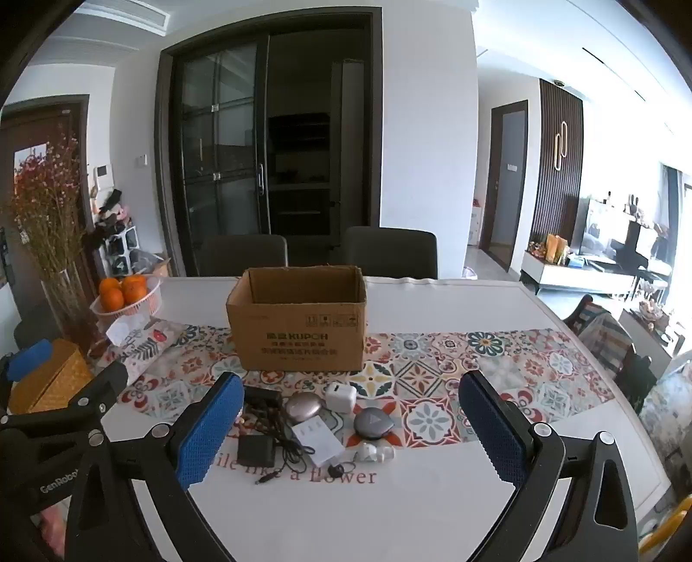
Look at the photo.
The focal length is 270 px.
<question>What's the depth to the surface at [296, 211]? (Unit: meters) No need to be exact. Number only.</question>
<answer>1.94</answer>
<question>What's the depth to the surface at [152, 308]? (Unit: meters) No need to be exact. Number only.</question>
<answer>0.62</answer>
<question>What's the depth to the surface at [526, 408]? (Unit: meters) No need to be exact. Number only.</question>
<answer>0.38</answer>
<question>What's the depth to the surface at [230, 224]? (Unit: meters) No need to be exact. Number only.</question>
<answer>1.71</answer>
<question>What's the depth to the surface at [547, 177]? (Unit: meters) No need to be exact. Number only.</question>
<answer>1.97</answer>
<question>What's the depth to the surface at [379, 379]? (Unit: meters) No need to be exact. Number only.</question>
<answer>0.47</answer>
